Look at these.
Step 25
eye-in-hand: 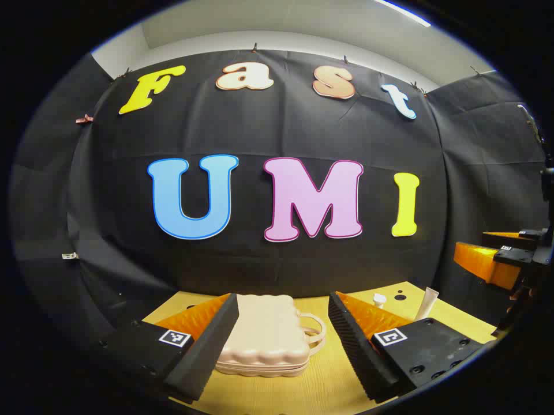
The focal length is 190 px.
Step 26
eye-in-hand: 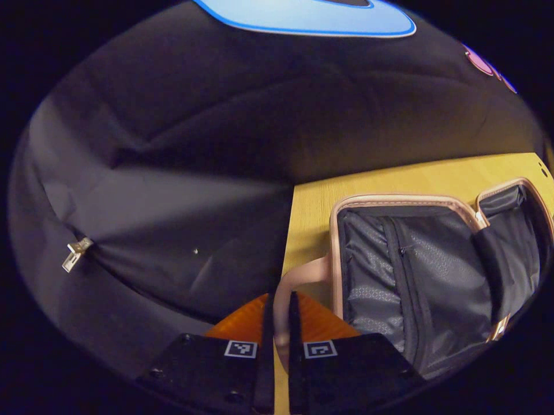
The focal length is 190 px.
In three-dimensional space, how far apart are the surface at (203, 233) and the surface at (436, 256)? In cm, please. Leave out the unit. 44.9
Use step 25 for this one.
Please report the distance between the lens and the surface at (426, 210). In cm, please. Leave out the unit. 66.4
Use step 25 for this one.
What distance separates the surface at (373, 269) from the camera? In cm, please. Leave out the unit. 66.0
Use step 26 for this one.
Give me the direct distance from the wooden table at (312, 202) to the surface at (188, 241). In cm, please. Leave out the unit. 30.3
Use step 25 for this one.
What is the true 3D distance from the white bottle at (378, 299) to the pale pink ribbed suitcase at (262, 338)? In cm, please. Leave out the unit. 30.7
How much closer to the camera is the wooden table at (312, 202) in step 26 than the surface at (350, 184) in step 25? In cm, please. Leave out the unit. 23.0
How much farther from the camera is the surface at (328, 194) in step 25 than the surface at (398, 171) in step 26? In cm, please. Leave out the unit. 26.8
